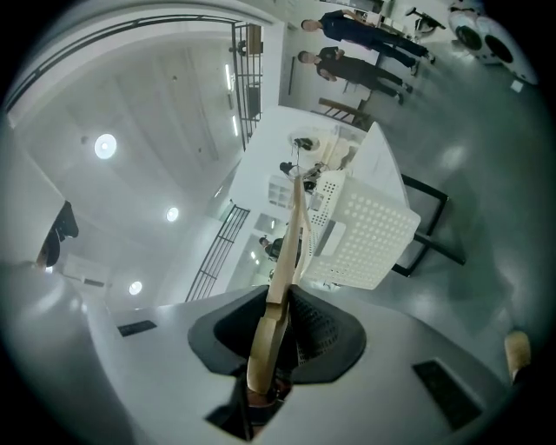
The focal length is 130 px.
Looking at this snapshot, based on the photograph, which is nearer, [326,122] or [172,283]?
[326,122]

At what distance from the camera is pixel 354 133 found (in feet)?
5.794

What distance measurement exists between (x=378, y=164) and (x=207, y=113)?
6639 millimetres

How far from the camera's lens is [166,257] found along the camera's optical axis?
14.113 ft

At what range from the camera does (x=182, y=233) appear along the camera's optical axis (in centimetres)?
496.4

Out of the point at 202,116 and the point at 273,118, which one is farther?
the point at 202,116

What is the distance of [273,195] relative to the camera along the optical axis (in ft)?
12.175

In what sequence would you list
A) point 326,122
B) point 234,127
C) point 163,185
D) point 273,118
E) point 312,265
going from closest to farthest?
point 312,265 < point 326,122 < point 273,118 < point 163,185 < point 234,127

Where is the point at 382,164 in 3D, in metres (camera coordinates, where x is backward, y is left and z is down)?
(-0.410, -0.408, -0.224)

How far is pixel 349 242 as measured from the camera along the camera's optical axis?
0.245 meters

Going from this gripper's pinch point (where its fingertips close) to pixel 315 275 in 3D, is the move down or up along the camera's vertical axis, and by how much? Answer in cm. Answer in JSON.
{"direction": "down", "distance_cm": 7.4}

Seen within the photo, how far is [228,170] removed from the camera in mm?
6462

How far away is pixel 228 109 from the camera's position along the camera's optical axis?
498.8 centimetres

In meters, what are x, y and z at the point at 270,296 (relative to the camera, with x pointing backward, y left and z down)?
(-0.088, 0.005, 0.054)

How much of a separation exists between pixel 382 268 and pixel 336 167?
7.800 feet

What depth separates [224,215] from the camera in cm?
550.0

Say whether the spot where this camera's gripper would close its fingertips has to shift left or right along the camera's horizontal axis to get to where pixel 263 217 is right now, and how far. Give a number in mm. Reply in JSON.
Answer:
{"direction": "left", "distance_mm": 585}

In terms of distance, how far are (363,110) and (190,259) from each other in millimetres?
7243

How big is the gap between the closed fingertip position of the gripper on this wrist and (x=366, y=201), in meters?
0.215

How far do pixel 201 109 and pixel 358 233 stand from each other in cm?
665.6

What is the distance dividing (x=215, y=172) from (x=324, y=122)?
231.60 inches

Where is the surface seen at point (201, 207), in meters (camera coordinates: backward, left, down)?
(-5.612, 3.536, -0.690)

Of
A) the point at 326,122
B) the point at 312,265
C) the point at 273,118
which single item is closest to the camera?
the point at 312,265

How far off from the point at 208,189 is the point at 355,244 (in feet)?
22.331

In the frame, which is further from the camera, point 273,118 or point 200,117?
point 200,117

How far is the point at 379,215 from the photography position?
0.701 feet

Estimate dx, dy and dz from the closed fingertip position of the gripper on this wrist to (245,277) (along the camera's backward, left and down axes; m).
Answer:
(-4.908, 1.312, 2.199)
